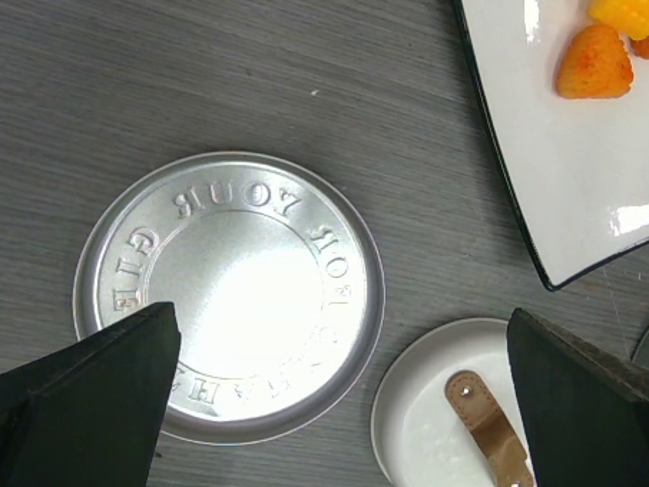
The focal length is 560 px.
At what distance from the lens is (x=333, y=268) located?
0.890 ft

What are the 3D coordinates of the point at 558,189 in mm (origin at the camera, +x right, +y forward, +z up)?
(113, 266, 26)

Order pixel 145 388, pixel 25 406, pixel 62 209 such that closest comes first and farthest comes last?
pixel 25 406
pixel 145 388
pixel 62 209

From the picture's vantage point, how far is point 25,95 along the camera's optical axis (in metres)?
0.237

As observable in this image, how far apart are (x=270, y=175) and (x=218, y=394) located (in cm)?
10.9

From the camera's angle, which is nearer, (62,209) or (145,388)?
(145,388)

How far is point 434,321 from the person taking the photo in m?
0.286

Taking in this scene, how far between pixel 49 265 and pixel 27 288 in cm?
1.4

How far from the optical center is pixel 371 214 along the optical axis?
270 mm

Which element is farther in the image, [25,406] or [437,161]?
[437,161]

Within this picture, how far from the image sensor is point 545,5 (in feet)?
0.832

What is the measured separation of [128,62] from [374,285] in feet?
0.488

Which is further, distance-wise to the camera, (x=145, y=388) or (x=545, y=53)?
(x=545, y=53)

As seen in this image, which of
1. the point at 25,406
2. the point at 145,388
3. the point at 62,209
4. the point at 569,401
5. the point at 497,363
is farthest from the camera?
the point at 497,363

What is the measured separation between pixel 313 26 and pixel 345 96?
34 mm

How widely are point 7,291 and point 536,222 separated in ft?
0.792

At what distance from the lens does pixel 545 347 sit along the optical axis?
0.390ft

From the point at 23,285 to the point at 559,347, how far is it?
0.227m

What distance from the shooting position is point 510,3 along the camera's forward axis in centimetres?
24.9

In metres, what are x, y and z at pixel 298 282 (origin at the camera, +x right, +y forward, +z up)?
(-0.012, 0.270, -0.019)

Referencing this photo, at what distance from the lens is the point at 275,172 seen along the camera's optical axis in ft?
0.842

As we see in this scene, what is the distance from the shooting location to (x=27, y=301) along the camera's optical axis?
252 mm

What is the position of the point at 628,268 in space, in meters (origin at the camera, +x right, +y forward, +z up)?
(0.167, 0.299, -0.014)
